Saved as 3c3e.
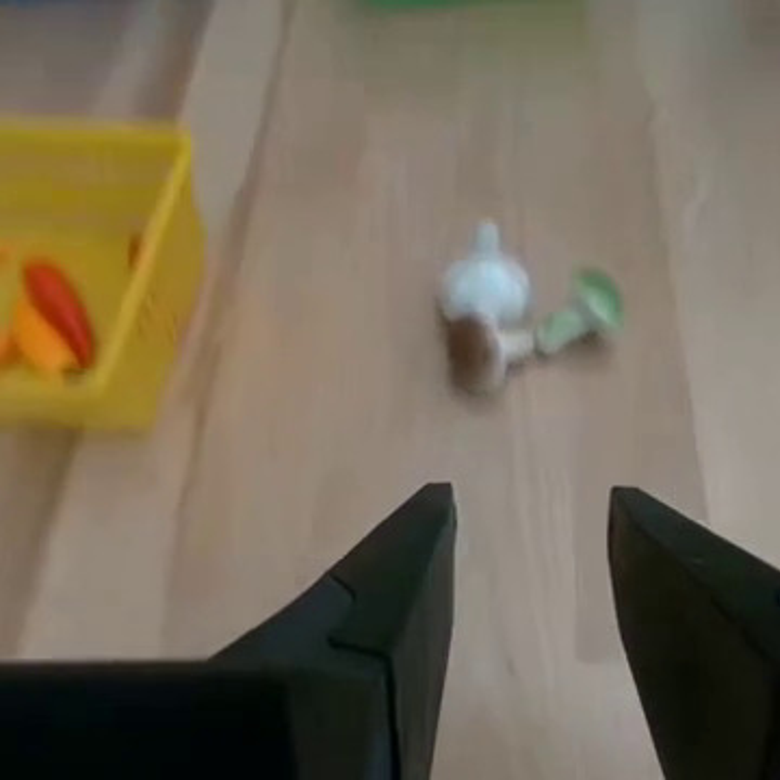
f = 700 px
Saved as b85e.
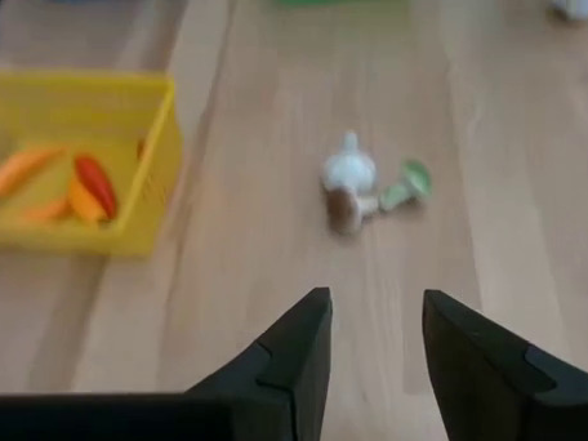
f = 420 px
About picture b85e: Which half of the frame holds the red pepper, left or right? left
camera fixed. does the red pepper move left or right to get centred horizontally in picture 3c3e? right
